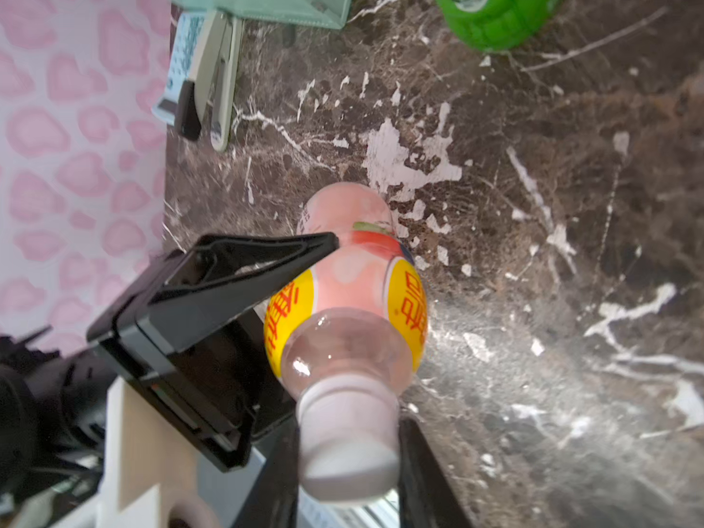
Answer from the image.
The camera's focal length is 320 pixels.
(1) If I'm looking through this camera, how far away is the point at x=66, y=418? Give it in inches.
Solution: 6.3
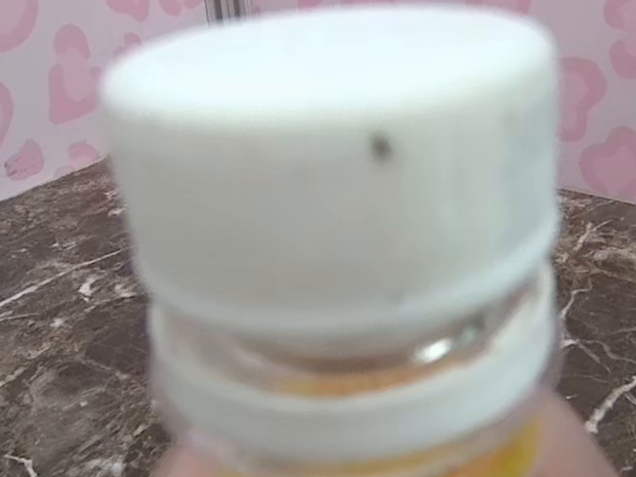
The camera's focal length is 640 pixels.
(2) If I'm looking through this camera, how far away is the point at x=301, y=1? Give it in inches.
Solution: 29.0
